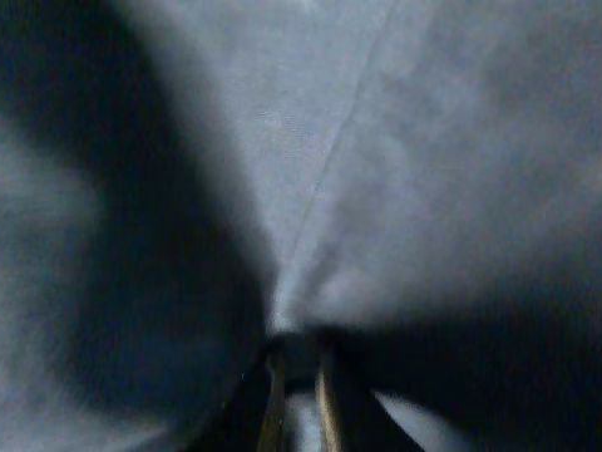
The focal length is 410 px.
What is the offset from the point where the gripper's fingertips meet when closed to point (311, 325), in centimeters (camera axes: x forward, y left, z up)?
(0.7, -0.3, 1.0)

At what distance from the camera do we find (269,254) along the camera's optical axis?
0.110 meters

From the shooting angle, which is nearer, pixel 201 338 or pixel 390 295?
pixel 390 295

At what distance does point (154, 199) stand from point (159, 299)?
1.15 inches

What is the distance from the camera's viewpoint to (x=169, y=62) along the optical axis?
4.23 inches

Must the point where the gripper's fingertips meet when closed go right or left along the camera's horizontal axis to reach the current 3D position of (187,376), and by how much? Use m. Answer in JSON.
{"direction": "left", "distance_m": 0.033}

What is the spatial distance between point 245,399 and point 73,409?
83mm

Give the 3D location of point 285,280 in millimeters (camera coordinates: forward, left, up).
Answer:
(108, 4, -14)

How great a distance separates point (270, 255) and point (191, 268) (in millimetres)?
25

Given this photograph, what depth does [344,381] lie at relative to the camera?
2.95 inches

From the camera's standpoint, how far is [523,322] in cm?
8.8

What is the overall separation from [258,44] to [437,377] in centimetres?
8.9

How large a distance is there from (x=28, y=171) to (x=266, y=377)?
0.097 metres

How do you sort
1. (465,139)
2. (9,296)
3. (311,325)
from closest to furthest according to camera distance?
(465,139)
(311,325)
(9,296)

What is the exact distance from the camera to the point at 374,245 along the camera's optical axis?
0.097m

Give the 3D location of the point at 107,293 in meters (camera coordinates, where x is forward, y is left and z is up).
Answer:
(0.121, 0.058, -0.020)

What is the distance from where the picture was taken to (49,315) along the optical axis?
0.401 feet

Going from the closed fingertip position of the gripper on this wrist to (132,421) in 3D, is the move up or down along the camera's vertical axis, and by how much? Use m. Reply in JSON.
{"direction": "down", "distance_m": 0.024}

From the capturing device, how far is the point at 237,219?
11.2 cm

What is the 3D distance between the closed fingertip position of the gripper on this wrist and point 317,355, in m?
0.007

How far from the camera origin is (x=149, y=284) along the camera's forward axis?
11.9 cm

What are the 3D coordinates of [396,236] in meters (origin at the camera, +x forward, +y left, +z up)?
(0.095, -0.022, -0.002)

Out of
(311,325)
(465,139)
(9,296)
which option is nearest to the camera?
(465,139)

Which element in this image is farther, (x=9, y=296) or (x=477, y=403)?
(x=9, y=296)

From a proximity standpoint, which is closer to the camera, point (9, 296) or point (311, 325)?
point (311, 325)

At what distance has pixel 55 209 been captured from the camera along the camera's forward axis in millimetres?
121

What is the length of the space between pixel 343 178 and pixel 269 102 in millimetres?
27
